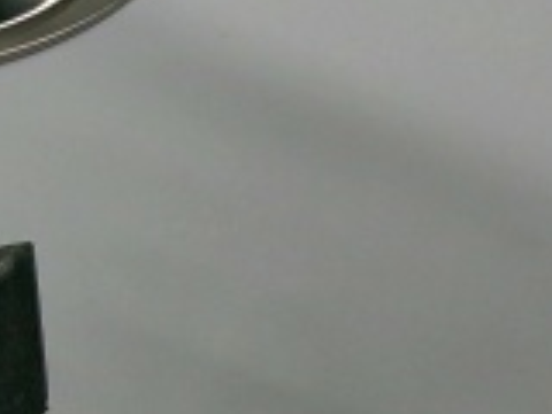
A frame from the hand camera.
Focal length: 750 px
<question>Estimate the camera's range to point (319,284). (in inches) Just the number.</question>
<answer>5.7</answer>
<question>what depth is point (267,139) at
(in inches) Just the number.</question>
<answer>6.5</answer>
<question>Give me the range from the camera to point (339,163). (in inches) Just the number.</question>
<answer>6.4</answer>
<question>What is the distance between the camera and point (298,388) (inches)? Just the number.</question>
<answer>5.2</answer>
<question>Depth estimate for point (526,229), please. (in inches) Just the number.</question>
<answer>6.1</answer>
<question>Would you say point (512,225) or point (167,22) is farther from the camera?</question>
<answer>point (167,22)</answer>
